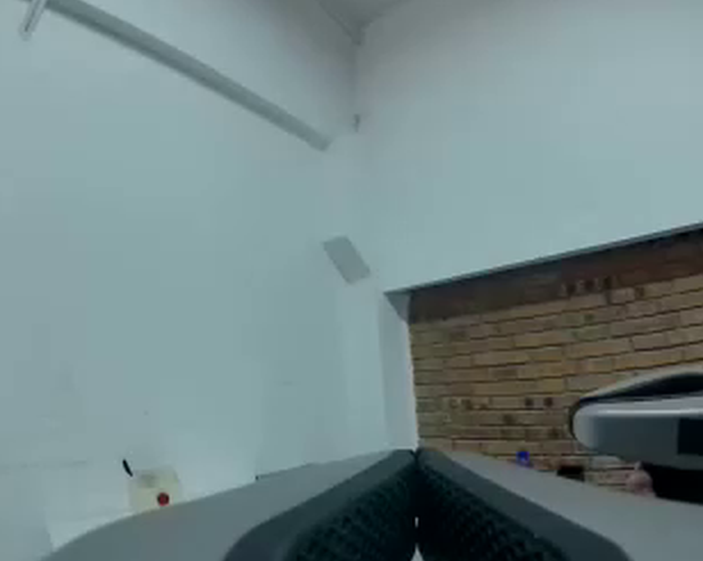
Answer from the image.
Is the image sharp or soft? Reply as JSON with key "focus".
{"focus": "soft"}
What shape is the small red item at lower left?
It looks round.
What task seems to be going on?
No clear task can be seen; the gripper is closed and the camera mostly shows walls.
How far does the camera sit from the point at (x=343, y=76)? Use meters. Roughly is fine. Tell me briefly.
Somewhere near 1.9 meters.
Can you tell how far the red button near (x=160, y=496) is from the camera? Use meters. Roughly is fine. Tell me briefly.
It's roughly 0.8 meters from the lens.
